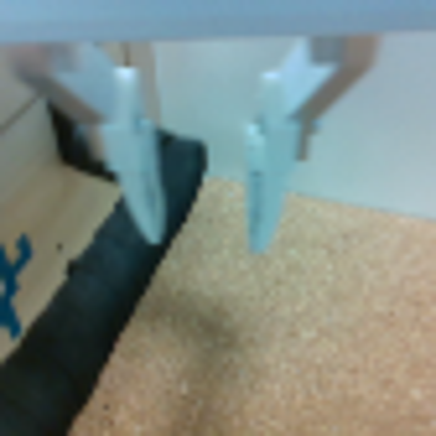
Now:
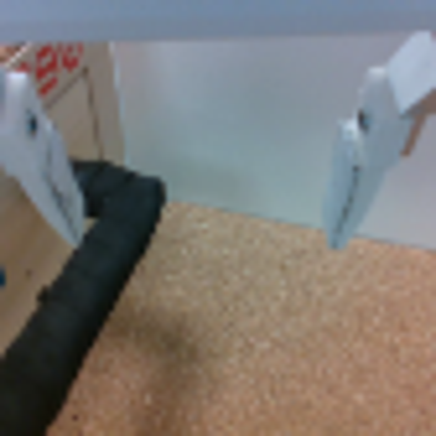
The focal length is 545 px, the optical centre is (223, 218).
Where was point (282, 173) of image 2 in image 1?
[329, 148]
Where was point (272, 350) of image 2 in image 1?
[318, 339]
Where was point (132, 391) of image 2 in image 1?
[167, 379]
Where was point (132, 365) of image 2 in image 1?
[167, 352]
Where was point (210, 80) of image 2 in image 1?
[251, 45]
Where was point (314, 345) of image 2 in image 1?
[364, 334]
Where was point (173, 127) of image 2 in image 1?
[211, 98]
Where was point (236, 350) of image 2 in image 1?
[279, 338]
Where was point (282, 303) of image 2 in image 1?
[330, 288]
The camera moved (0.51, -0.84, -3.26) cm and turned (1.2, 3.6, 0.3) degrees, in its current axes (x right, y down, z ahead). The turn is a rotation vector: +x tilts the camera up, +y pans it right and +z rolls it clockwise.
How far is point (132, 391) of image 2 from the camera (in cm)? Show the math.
Match in image 1: (167, 379)
Lens distortion: small
Without the rotation = (167, 379) rotated by (-1.2, -3.6, -0.3) degrees = (133, 393)
Parallax in y = 393 - 391 = 2 px, too small to triangulate
Depth ~ 38.0 cm
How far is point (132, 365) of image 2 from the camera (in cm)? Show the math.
Match in image 1: (167, 352)
Lens distortion: small
Without the rotation = (167, 352) rotated by (-1.2, -3.6, -0.3) degrees = (132, 366)
Parallax in y = 366 - 365 = 1 px, too small to triangulate
Depth ~ 39.5 cm
